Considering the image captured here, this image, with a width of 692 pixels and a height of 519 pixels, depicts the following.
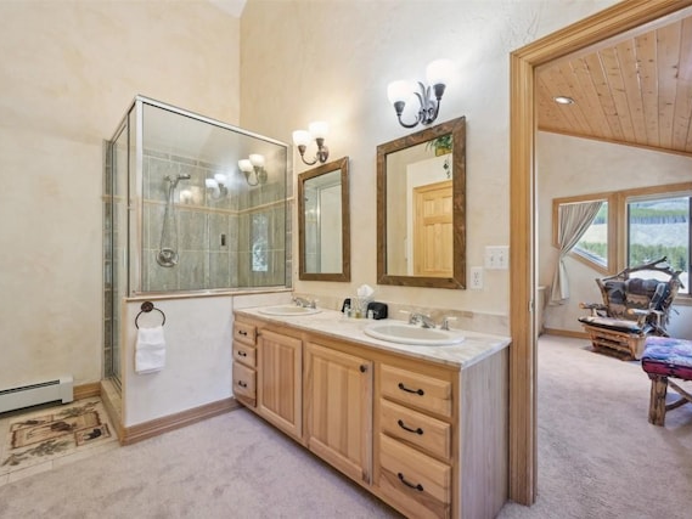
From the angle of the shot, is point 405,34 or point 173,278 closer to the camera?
point 405,34

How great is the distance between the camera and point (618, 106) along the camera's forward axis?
323 cm

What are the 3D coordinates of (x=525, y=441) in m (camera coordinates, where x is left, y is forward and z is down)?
(-0.87, 1.58, 0.88)

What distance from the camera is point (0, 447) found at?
2.23 m

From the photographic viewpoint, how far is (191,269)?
306 centimetres

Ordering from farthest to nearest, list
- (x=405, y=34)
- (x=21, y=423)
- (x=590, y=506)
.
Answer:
1. (x=21, y=423)
2. (x=405, y=34)
3. (x=590, y=506)

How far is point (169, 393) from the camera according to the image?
2414 millimetres

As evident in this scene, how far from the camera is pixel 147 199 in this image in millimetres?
2748

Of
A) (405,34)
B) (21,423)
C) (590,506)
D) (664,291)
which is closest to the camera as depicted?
(590,506)

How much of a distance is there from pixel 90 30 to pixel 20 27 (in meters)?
0.49

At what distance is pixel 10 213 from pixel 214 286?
1704mm

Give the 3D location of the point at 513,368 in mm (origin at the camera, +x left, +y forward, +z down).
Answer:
(-822, 1604, 535)

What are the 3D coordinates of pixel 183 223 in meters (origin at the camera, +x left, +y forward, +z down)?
(1.53, 3.17, -0.34)

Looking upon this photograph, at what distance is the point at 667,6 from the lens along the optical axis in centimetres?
123

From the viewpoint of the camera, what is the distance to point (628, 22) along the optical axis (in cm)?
131

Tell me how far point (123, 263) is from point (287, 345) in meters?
1.63

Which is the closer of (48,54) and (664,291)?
(48,54)

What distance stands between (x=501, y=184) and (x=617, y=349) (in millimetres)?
3784

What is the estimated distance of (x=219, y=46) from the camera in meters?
3.92

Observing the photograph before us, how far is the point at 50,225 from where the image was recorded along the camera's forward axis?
9.72 ft

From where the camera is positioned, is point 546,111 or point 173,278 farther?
point 546,111

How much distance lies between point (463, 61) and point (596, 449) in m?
2.52

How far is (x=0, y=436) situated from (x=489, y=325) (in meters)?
3.32
